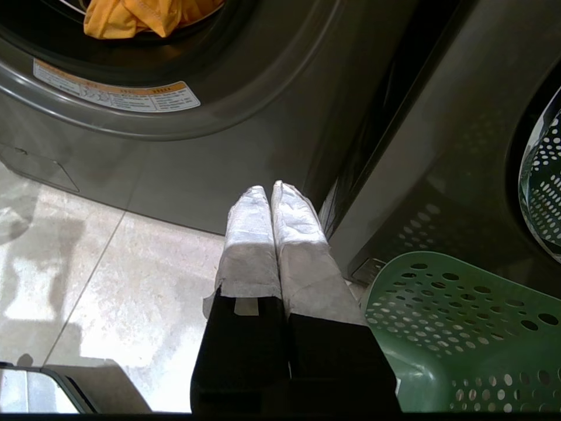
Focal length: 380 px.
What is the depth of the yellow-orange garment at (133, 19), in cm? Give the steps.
Physical size ~ 15.4 cm
Opposite edges: (84, 19), (200, 19)
Size in pixels = 200 - 84 = 116 px
Depth = focal length * physical size / size in pixels = 380 * 15.4 / 116 = 50.4 cm
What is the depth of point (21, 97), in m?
0.527
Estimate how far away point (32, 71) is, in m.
0.516
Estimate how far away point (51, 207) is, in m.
0.800
